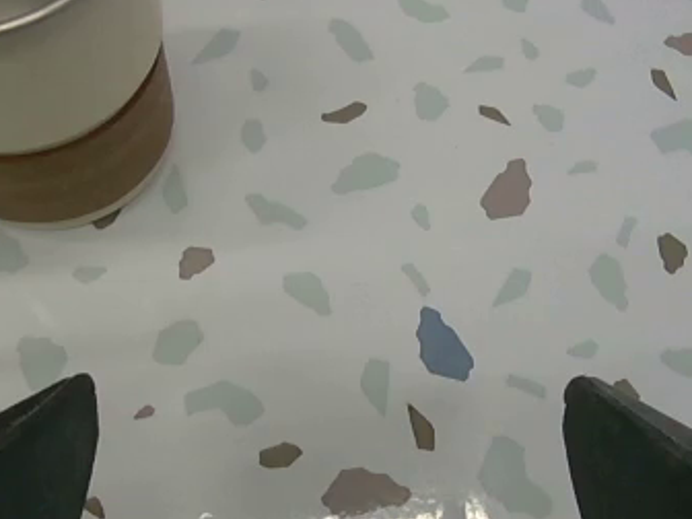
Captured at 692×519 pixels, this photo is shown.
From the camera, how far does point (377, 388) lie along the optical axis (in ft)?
0.679

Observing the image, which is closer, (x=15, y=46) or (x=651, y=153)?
(x=15, y=46)

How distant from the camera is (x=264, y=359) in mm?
208

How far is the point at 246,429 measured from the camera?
0.655ft

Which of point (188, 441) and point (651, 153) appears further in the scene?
point (651, 153)

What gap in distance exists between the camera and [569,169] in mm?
241

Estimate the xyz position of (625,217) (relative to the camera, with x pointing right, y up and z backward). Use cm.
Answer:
(8.0, 1.2, -23.5)

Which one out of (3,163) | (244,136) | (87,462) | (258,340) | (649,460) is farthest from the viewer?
(244,136)

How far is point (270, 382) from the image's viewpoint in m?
0.205

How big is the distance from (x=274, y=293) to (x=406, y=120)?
0.069m

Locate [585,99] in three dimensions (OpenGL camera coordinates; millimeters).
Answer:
(74, 49, -254)

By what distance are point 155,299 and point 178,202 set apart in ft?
0.099

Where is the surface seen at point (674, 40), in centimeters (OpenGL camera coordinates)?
(10.7, 7.1, -26.7)

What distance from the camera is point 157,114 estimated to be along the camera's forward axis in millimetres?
214

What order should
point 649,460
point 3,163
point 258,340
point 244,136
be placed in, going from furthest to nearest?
point 244,136
point 258,340
point 3,163
point 649,460

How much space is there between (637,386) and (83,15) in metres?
0.160

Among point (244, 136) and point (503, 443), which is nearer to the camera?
point (503, 443)

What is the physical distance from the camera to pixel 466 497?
0.642ft

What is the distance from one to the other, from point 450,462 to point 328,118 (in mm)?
107

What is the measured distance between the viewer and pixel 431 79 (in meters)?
0.253

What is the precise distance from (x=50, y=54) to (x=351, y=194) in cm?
9.6

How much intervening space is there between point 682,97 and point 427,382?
0.418ft

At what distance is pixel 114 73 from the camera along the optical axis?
7.08 inches
